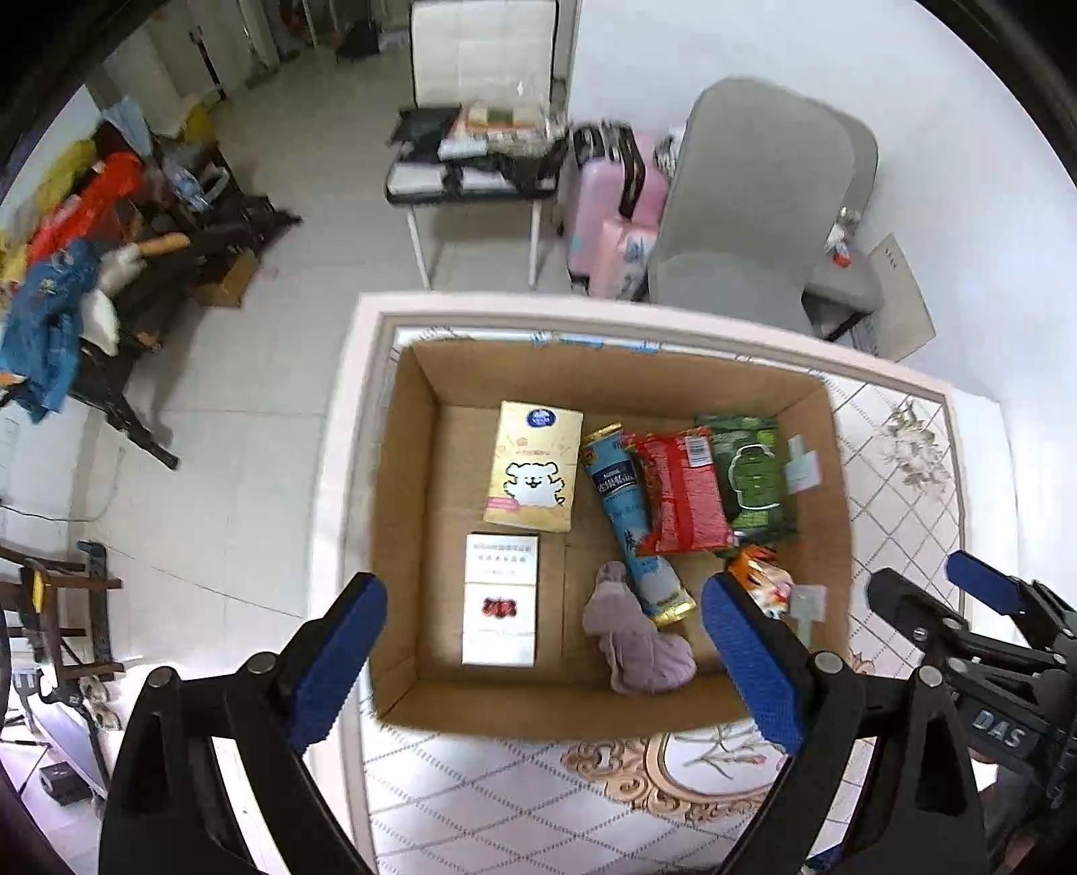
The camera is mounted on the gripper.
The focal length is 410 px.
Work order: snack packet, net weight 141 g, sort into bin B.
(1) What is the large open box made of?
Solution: Brown cardboard
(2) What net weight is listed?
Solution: The listed net weight is 141 g.
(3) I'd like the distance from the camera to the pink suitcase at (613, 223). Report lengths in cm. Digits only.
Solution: 88.8
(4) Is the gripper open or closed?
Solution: Open
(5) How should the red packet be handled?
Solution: Grip gently, avoid crushing it
